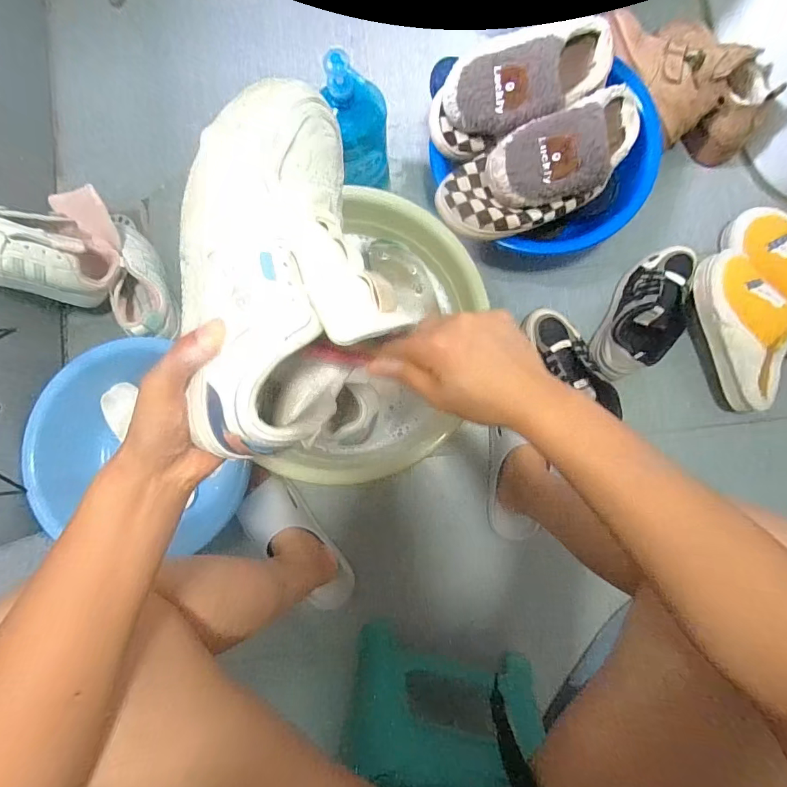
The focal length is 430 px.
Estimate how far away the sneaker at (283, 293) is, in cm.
28.0
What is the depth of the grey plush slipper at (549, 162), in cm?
59.9
